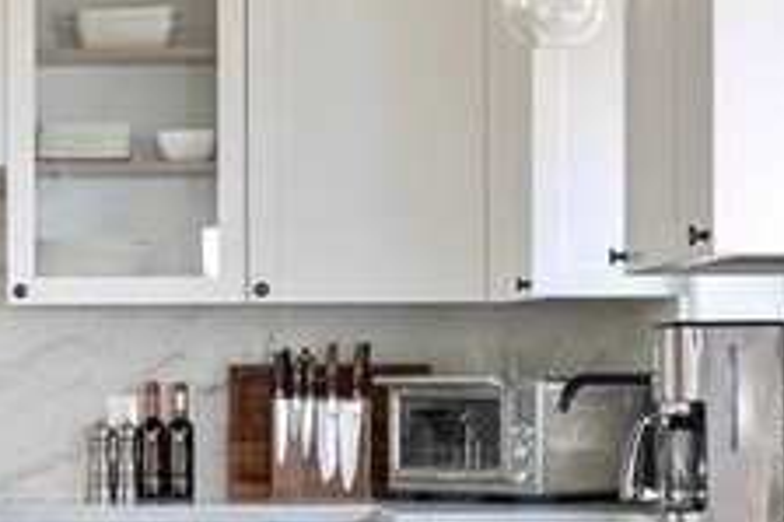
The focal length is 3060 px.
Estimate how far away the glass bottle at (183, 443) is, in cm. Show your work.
Opposite edges: (179, 382), (182, 505)
Actual span ≈ 29.7 cm
Span in pixels = √((182 − 179)² + (505 − 382)²) = 123 px
Depth = focal length × actual span / span in pixels = 3060 × 29.7 / 123 = 738.9 cm
